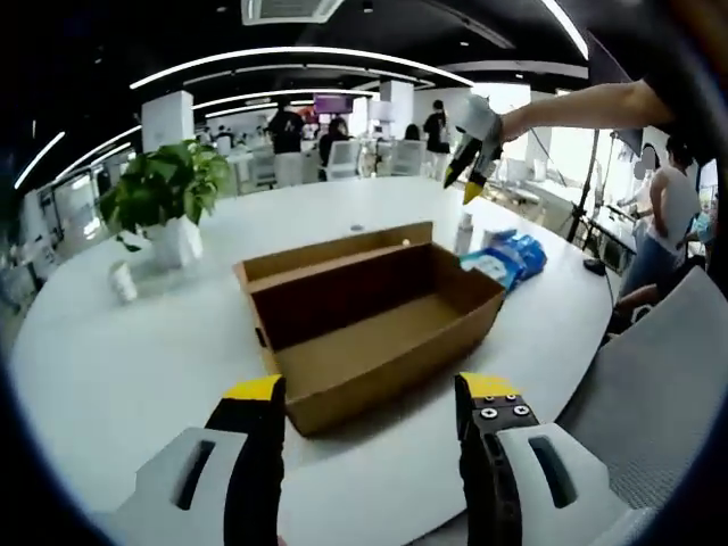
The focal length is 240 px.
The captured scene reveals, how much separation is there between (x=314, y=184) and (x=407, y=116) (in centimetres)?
617.5

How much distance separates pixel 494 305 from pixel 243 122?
23.038 feet

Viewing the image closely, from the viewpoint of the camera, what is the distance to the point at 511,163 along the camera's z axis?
324.5cm

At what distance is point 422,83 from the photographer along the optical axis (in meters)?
5.062

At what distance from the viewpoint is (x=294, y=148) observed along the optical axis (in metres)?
2.524

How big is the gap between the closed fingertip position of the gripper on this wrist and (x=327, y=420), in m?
0.124

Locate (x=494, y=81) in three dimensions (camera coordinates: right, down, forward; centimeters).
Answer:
(280.5, -435.7, 368.3)

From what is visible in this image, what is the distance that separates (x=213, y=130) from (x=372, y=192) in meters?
6.426

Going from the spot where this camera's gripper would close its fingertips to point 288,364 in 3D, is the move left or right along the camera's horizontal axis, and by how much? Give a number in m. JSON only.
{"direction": "left", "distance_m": 0.104}

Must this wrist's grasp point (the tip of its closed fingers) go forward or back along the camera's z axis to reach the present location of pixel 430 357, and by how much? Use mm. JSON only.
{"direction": "forward", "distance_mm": 110}

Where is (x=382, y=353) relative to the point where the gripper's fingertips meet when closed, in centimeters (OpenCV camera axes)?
(1.6, 5.7, 17.8)

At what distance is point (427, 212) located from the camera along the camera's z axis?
2.527 feet

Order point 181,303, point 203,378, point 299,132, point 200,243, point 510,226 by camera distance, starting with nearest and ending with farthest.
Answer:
point 203,378, point 181,303, point 200,243, point 510,226, point 299,132

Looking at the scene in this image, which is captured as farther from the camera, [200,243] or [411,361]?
[200,243]

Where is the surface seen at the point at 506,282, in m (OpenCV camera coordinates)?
(0.253, 0.022, 0.403)

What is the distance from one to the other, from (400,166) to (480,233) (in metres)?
2.671

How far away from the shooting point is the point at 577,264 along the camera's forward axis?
1.750 ft

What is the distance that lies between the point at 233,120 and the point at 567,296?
7.155 metres

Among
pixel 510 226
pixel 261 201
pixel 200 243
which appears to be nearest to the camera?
pixel 200 243

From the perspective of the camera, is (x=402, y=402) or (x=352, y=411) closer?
(x=352, y=411)

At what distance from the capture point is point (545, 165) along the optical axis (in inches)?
135.11

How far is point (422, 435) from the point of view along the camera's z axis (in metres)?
0.209

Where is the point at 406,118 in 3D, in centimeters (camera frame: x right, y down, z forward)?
(95.9, -422.5, 568.0)

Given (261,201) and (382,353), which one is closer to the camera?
(382,353)

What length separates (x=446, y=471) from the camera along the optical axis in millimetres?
171

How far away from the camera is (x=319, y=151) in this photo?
2.639 m

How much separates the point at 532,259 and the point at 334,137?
8.895 feet
